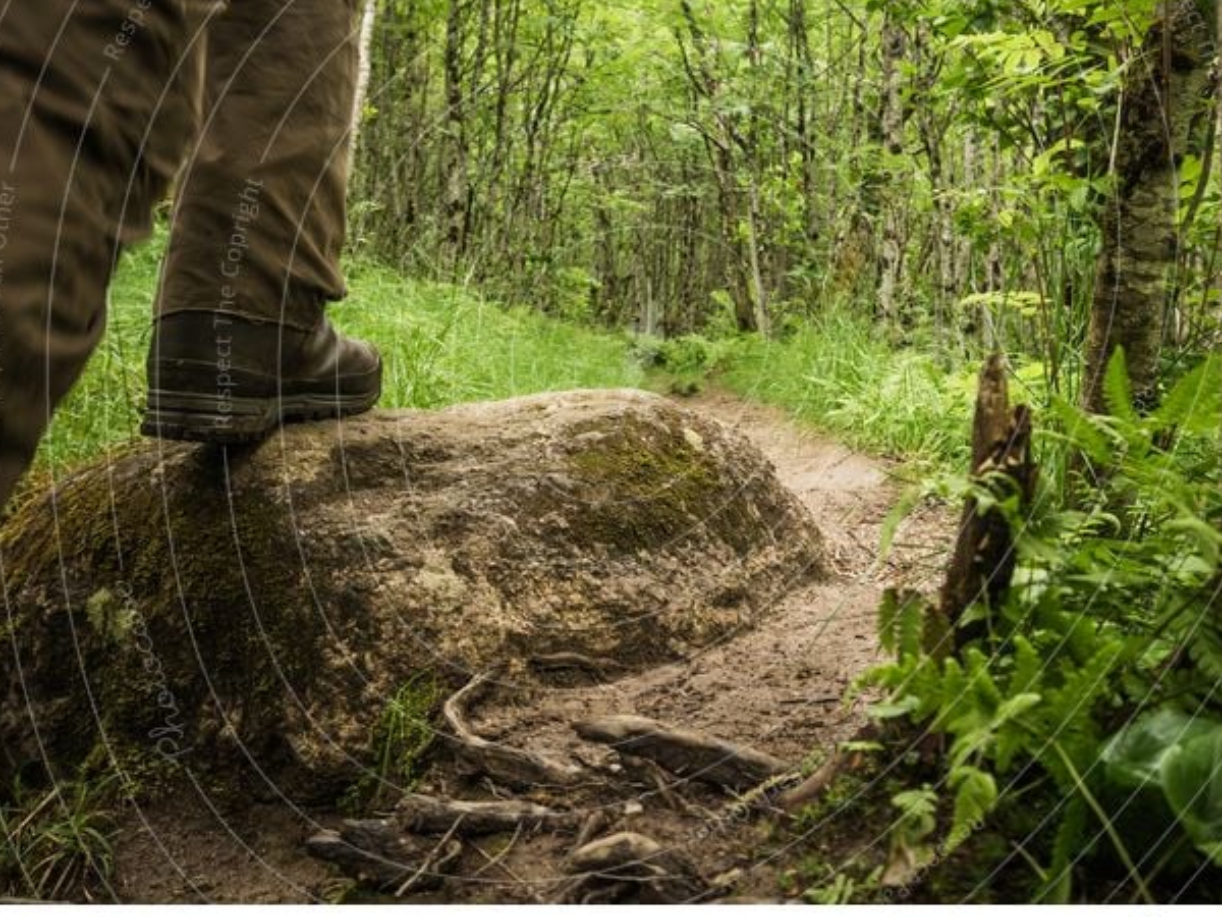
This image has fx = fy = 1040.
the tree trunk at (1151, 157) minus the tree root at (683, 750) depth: 0.47 m
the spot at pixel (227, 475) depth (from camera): 1.37 m
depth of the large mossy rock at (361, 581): 1.29 m
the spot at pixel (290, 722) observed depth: 1.21 m
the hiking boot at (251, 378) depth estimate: 1.33 m
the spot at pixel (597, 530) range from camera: 1.47 m
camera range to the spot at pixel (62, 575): 1.33 m
